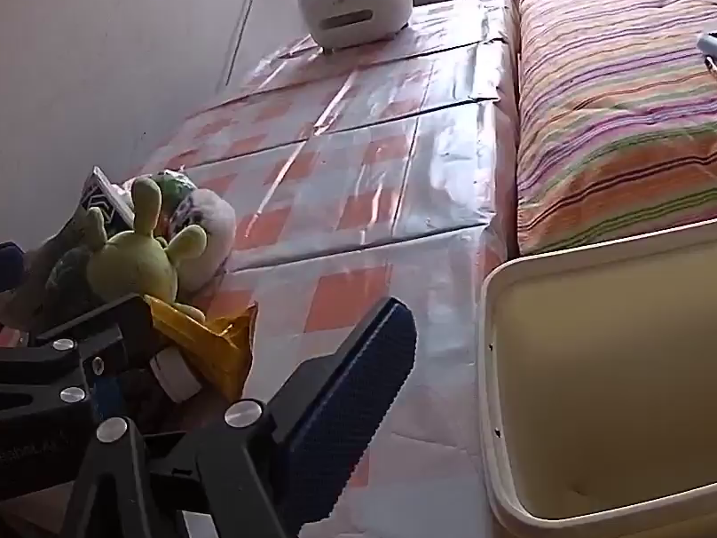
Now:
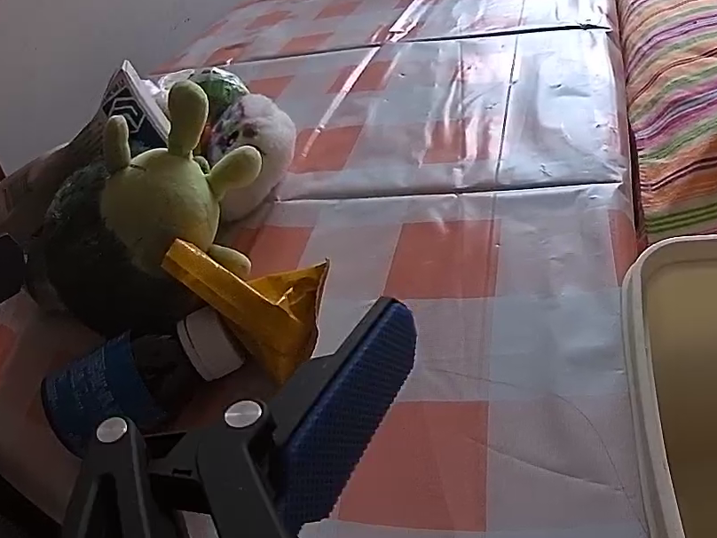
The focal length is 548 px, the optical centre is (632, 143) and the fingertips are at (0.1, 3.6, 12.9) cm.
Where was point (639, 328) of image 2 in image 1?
[484, 331]
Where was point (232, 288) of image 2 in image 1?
[188, 326]
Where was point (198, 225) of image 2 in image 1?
[161, 285]
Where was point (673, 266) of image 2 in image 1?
[522, 283]
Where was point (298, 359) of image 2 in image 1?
[240, 376]
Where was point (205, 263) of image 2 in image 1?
[167, 310]
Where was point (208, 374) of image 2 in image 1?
[176, 397]
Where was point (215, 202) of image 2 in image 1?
[173, 268]
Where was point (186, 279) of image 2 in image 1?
[155, 322]
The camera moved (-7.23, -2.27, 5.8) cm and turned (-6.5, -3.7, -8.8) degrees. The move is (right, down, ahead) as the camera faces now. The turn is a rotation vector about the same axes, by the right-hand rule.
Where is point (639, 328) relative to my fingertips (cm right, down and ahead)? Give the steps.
Match in image 1: (484, 331)
Lens distortion: too large to triangulate
Depth ≈ 21.2 cm
Right of the camera ≈ 0.3 cm
Down from the camera ≈ 7.5 cm
Offset = (right, down, depth) - fingertips = (0.3, 7.5, 21.2) - (0.1, 3.6, 12.9) = (0.2, 3.9, 8.3) cm
Between the fingers? no
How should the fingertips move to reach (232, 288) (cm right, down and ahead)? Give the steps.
Match in image 1: (188, 326)
Lens distortion: too large to triangulate
Depth ≈ 17.4 cm
Right of the camera ≈ -16.4 cm
Down from the camera ≈ 5.9 cm
Offset = (right, down, depth) - fingertips = (-16.4, 5.9, 17.4) - (0.1, 3.6, 12.9) = (-16.5, 2.3, 4.5) cm
Between the fingers? no
